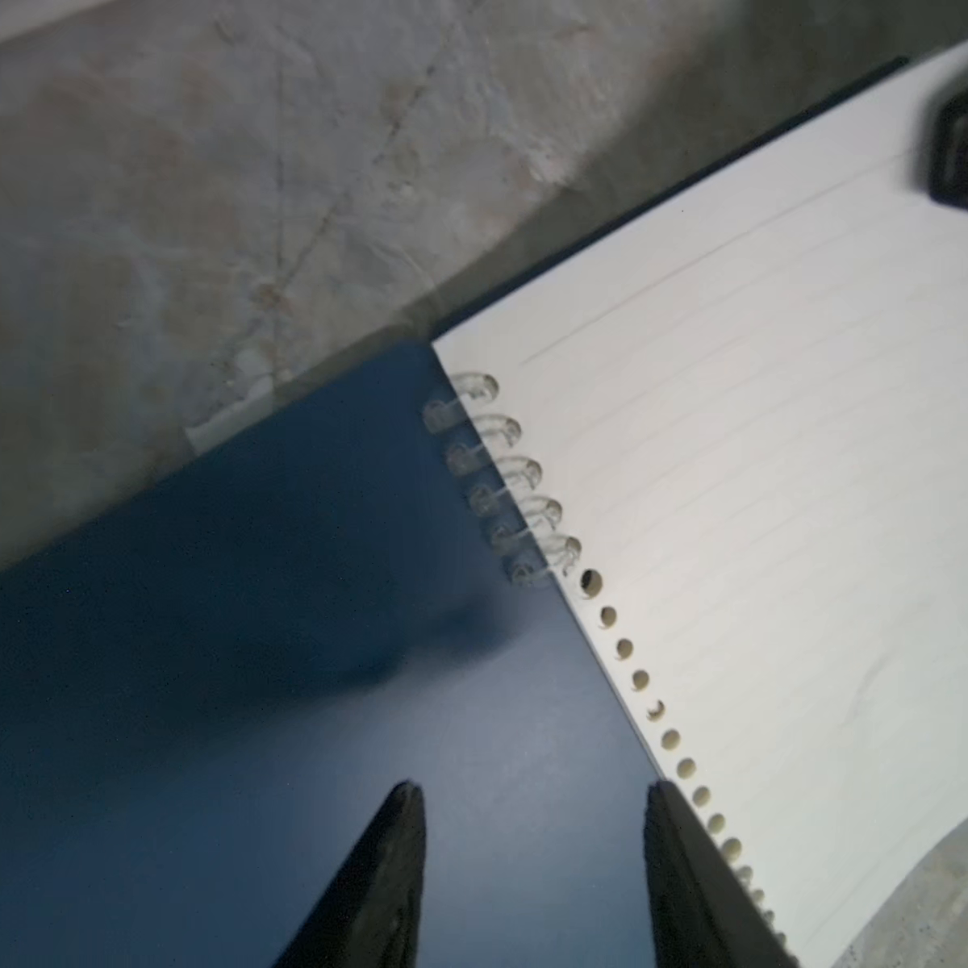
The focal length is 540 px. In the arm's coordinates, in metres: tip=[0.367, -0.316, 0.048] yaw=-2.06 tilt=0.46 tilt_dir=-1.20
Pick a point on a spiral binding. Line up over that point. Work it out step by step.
Spiral binding: pixel (519, 512)
Where the gripper would land: (486, 695)
Error right in the picture ≈ 0.007 m
Error up in the picture ≈ 0.041 m
Picture right, in the arm's axes = (cos(yaw), sin(yaw)) = (cos(-2.06), sin(-2.06)) = (-0.470, -0.883)
Picture up, in the arm's axes = (-sin(yaw), cos(yaw)) = (0.883, -0.470)
Move = error right · picture right + error up · picture up = 0.007 · (-0.470, -0.883) + 0.041 · (0.883, -0.470) = (0.033, -0.025) m
New position = tip + move = (0.367, -0.316) + (0.033, -0.025) = (0.400, -0.341) m
Distance to move = √(0.033² + (-0.025)²) = 0.041 m
Lined up to begin with (within 0.02 m)? 0.041 ≥ 0.02, so no
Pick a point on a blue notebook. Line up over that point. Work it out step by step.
Blue notebook: pixel (94, 774)
Where the gripper would land: (486, 695)
Error right in the picture ≈ -0.080 m
Error up in the picture ≈ -0.004 m
Picture right, in the arm's axes = (cos(yaw), sin(yaw)) = (cos(-2.06), sin(-2.06)) = (-0.470, -0.883)
Picture up, in the arm's axes = (-sin(yaw), cos(yaw)) = (0.883, -0.470)
Move = error right · picture right + error up · picture up = -0.080 · (-0.470, -0.883) + (-0.004) · (0.883, -0.470) = (0.034, 0.073) m
New position = tip + move = (0.367, -0.316) + (0.034, 0.073) = (0.401, -0.243) m
Distance to move = √(0.034² + 0.073²) = 0.081 m
Lined up to begin with (within 0.02 m)? 0.081 ≥ 0.02, so no
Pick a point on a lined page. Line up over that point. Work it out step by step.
Lined page: pixel (853, 401)
Where the gripper would land: (486, 695)
Error right in the picture ≈ 0.093 m
Error up in the picture ≈ 0.066 m
Picture right, in the arm's axes = (cos(yaw), sin(yaw)) = (cos(-2.06), sin(-2.06)) = (-0.470, -0.883)
Picture up, in the arm's axes = (-sin(yaw), cos(yaw)) = (0.883, -0.470)
Move = error right · picture right + error up · picture up = 0.093 · (-0.470, -0.883) + 0.066 · (0.883, -0.470) = (0.015, -0.113) m
New position = tip + move = (0.367, -0.316) + (0.015, -0.113) = (0.382, -0.429) m
Distance to move = √(0.015² + (-0.113)²) = 0.114 m
Lined up to begin with (within 0.02 m)? 0.114 ≥ 0.02, so no
